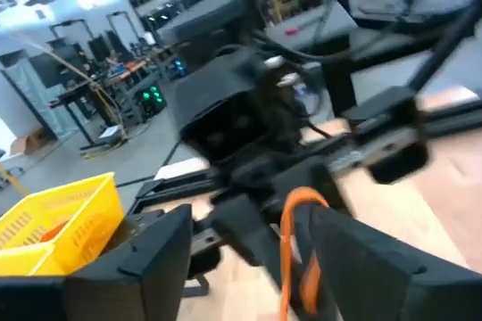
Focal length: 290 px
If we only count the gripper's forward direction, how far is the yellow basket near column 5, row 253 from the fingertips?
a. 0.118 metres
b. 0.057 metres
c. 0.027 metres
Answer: a
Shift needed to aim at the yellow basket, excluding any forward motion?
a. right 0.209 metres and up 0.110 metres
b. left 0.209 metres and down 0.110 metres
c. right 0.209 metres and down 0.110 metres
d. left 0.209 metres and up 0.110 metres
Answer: b
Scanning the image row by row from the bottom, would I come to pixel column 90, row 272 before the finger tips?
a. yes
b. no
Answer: a
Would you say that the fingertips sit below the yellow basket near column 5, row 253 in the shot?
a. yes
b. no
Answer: b
